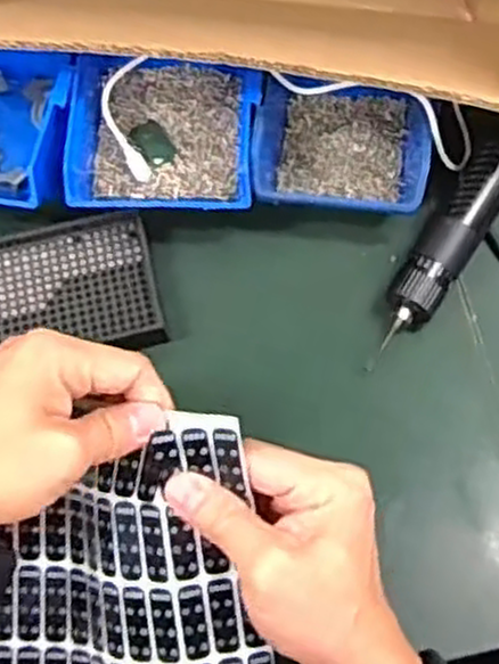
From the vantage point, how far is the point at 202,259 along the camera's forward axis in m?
0.572

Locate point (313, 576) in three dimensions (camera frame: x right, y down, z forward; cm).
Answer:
(2.9, 11.0, 38.8)

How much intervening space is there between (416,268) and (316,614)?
0.231m

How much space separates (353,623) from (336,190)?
29.3 centimetres

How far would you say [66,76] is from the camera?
564mm

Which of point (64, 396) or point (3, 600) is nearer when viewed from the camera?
point (64, 396)

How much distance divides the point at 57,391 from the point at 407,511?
0.224m

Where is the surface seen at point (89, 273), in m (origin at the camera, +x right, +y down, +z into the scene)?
(-0.104, -0.038, 0.572)

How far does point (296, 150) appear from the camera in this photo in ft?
1.952

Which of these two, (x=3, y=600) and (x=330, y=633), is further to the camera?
(x=3, y=600)

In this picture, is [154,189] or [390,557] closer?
[390,557]

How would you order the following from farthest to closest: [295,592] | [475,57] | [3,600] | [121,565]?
[475,57] → [3,600] → [121,565] → [295,592]

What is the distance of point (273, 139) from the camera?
0.592 m

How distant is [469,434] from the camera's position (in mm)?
521

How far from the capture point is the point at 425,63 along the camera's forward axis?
53.3 centimetres

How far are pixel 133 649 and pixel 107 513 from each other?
7.1 centimetres

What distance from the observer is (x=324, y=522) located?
1.298ft

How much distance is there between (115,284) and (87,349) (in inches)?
6.34

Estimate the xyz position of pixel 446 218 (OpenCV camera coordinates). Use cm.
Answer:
(12.5, -7.3, 54.0)

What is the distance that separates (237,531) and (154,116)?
316 millimetres

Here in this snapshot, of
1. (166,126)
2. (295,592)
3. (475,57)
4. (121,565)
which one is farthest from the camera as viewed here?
(166,126)

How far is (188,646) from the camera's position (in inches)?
17.43

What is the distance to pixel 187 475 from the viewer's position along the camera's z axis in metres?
0.415
